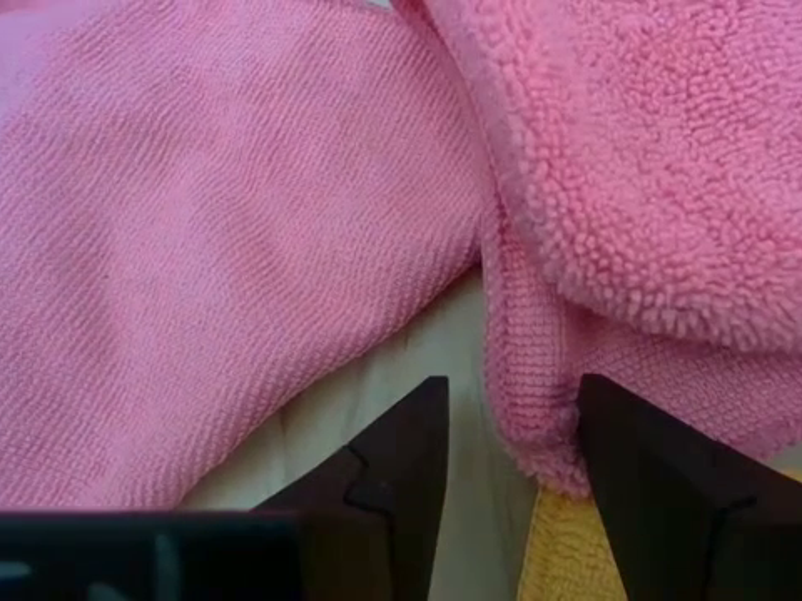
1. If the gripper is at the image centre, which way, left or right, must it move in the image to get away from the cloth near (570, 570)?
Left.
2. Which way should the gripper drift, left or right, to steer clear of the pink towel near (712, 167)?
Left.
